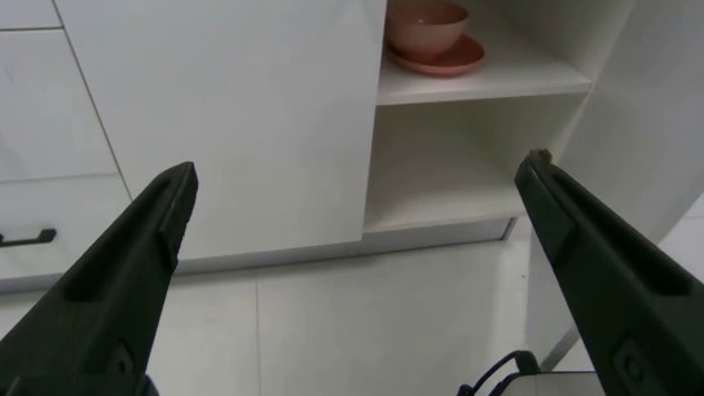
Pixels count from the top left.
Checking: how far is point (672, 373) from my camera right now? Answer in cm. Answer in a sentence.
The distance from the camera to point (672, 373) is 7 cm.
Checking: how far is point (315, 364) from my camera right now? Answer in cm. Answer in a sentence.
The distance from the camera to point (315, 364) is 74 cm.
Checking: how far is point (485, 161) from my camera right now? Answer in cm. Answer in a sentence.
The distance from the camera to point (485, 161) is 98 cm.
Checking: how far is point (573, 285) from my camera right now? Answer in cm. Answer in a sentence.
The distance from the camera to point (573, 285) is 11 cm.
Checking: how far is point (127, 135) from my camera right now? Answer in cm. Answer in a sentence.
The distance from the camera to point (127, 135) is 58 cm.
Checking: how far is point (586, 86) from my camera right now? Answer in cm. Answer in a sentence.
The distance from the camera to point (586, 86) is 72 cm.
